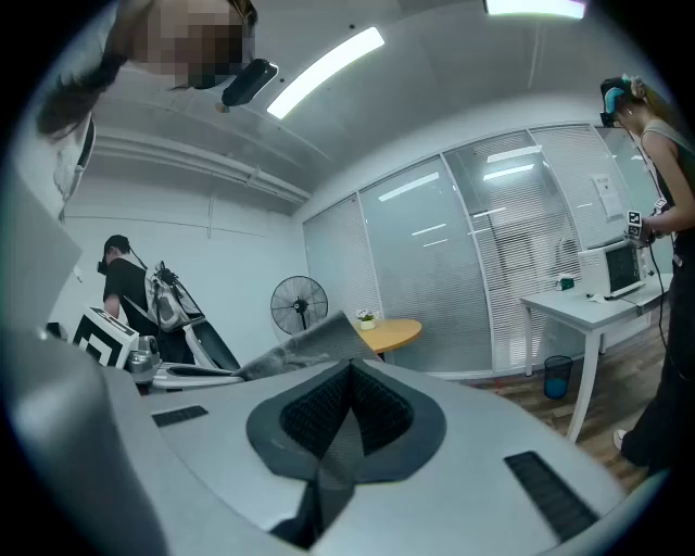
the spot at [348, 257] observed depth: 82.2 inches.
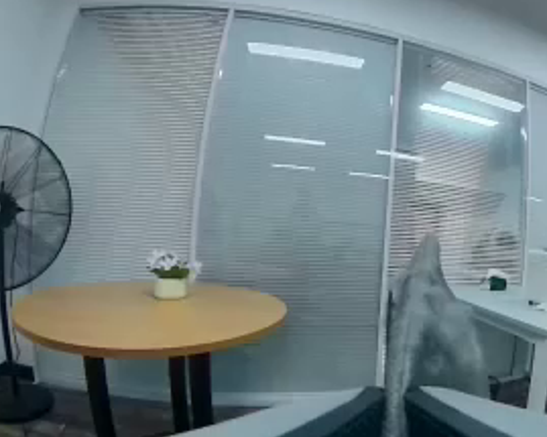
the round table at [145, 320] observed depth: 37.4 inches.
